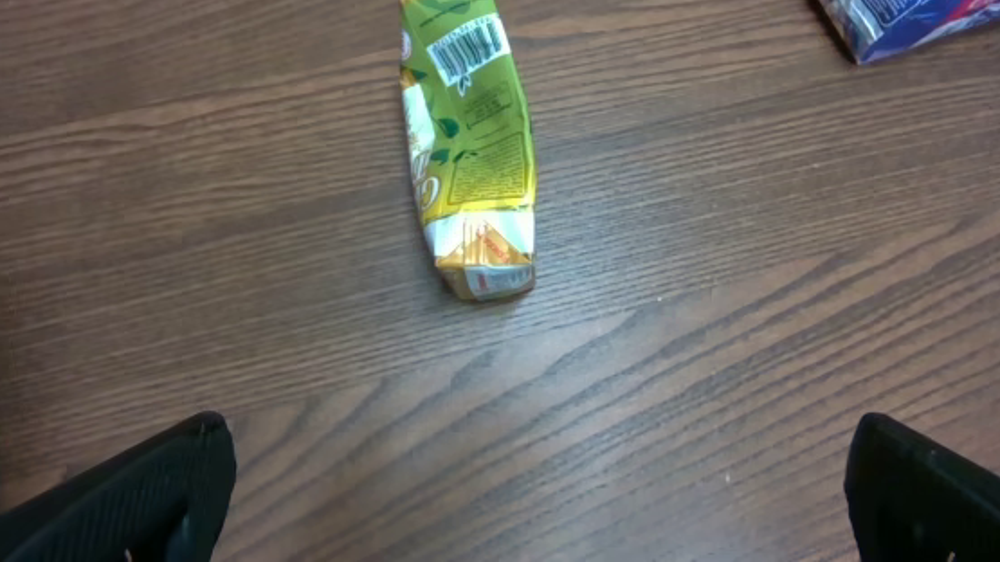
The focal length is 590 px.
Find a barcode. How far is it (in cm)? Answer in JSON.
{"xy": [474, 45], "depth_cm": 23.9}
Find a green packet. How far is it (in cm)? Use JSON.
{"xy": [465, 105], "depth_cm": 24.0}
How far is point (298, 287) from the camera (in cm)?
27.0
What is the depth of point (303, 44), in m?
0.306
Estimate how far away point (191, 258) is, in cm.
27.1
